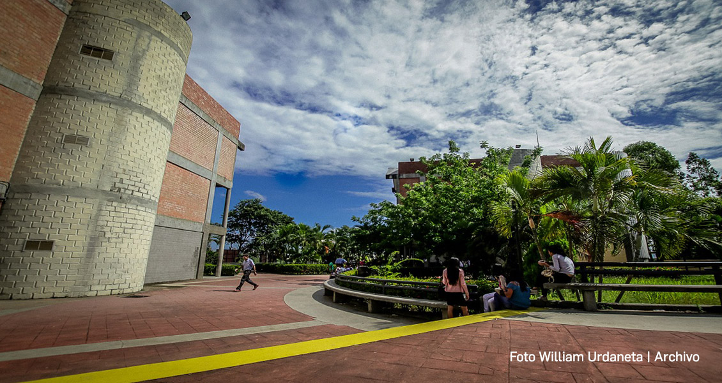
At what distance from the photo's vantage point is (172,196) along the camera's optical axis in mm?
15312

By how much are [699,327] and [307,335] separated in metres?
5.38

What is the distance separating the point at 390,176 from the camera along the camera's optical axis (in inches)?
1508

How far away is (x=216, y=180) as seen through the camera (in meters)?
19.4

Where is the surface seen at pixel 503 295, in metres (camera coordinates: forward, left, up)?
(5.62, -2.77, -2.03)

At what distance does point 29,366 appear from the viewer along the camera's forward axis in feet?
10.3

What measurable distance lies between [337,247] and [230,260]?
23.8 metres

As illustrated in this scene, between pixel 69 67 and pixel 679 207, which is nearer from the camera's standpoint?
pixel 679 207

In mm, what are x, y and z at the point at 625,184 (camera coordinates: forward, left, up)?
(7215, -6614, 184)

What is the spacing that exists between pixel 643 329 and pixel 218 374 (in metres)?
5.07

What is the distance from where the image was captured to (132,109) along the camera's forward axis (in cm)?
1089

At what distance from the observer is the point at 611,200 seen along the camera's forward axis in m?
7.56

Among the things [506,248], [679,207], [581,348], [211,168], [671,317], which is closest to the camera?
[581,348]

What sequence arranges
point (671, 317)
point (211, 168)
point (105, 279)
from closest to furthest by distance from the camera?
point (671, 317)
point (105, 279)
point (211, 168)

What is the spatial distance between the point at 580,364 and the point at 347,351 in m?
2.22

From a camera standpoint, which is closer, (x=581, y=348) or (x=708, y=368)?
(x=708, y=368)

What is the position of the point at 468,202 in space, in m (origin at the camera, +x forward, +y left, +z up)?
(15.15, -5.63, -0.55)

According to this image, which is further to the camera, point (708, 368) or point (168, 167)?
point (168, 167)

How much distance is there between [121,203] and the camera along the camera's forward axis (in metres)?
10.4

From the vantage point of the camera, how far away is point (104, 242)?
9938mm

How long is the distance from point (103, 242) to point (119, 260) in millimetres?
859

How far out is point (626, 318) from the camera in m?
4.50

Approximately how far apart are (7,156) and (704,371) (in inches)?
613
